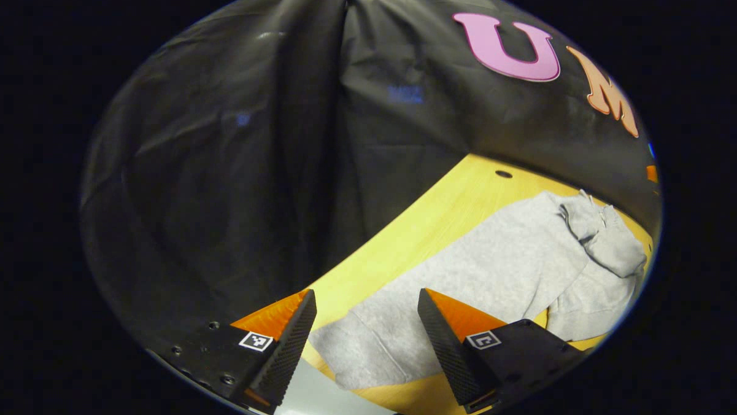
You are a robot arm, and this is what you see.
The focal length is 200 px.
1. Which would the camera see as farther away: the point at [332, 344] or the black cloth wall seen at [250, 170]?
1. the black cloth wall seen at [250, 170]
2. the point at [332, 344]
1
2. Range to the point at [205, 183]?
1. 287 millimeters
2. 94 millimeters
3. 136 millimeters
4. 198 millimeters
1
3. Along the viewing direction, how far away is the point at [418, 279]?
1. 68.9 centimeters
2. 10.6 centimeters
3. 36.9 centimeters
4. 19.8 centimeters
4
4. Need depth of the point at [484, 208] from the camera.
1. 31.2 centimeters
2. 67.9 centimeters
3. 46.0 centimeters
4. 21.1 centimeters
1
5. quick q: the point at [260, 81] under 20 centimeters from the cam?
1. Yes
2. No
2
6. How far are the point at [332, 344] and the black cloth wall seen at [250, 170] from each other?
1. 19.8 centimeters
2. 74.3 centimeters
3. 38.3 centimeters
3
